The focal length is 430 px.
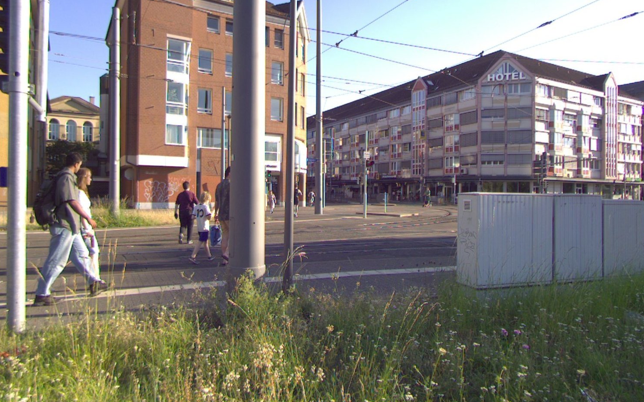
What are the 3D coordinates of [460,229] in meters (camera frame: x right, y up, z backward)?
(1.68, -0.33, -5.30)

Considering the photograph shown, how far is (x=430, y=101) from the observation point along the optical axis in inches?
2645

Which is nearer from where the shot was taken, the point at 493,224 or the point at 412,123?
the point at 493,224

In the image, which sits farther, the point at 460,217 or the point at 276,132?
the point at 276,132

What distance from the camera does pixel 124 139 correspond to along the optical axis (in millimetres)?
31922

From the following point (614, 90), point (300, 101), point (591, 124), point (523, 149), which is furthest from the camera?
point (614, 90)

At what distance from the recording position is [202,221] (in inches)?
319

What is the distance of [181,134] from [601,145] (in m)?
62.8

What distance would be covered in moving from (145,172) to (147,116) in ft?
14.0

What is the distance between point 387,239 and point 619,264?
21.7 feet

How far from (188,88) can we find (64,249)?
31.8 m

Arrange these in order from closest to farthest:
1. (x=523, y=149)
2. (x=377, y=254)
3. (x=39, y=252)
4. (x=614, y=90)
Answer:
(x=39, y=252) < (x=377, y=254) < (x=523, y=149) < (x=614, y=90)

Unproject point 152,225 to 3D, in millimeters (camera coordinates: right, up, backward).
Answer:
(-6198, -847, -15342)

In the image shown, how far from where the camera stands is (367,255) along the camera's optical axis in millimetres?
9051

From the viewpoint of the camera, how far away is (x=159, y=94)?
32279 millimetres

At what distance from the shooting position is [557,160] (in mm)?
60847

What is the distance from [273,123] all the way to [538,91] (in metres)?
39.5

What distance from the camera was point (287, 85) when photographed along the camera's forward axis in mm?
5312

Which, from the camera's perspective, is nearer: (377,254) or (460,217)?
(460,217)

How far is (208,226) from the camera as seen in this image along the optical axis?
26.3ft

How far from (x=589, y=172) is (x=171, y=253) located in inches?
2824

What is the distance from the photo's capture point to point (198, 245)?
8206 millimetres

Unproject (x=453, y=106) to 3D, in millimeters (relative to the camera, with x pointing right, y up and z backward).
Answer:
(19044, 13297, -62615)
